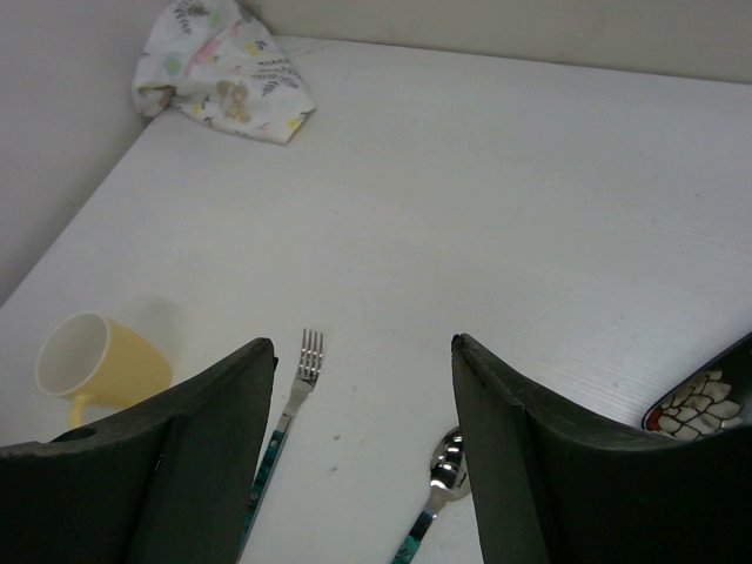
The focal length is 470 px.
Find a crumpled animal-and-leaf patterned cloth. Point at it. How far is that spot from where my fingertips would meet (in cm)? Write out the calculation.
Where the fingertips would meet: at (361, 345), depth ≈ 14.9 cm
Crumpled animal-and-leaf patterned cloth: at (223, 66), depth ≈ 66.0 cm
Ahead = object depth - fingertip depth = 66.0 - 14.9 = 51.1 cm
Right of the fingertips ≈ -21.6 cm
Down from the fingertips ≈ -33.3 cm
Total distance = √(ahead² + right² + down²) = √(51.1² + (-21.6)² + (-33.3)²) = 64.7 cm
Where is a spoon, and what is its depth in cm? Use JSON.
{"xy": [444, 469], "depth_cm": 36.4}
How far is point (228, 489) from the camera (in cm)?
10.2
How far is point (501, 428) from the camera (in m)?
0.09
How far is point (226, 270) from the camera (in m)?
0.54
